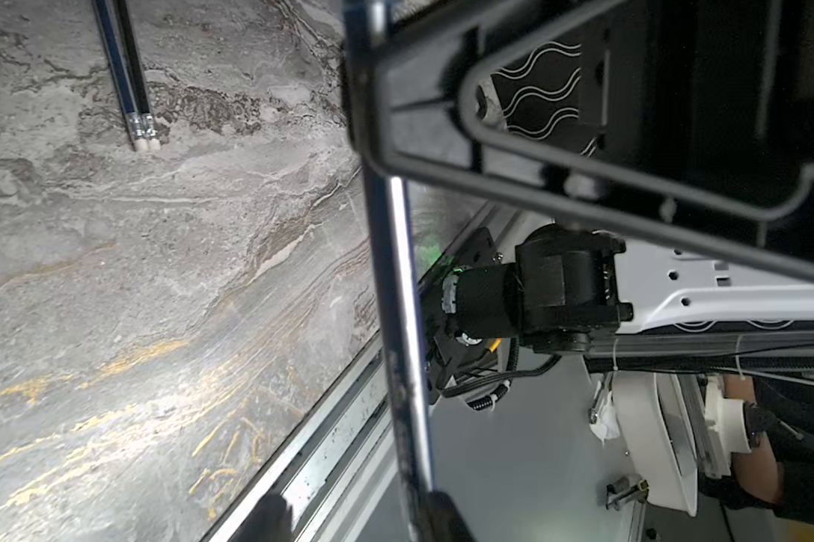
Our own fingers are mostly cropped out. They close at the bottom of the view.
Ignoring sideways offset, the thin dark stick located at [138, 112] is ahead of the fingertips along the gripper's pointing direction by 0.21 m.
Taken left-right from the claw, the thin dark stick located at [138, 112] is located 0.12 m left.
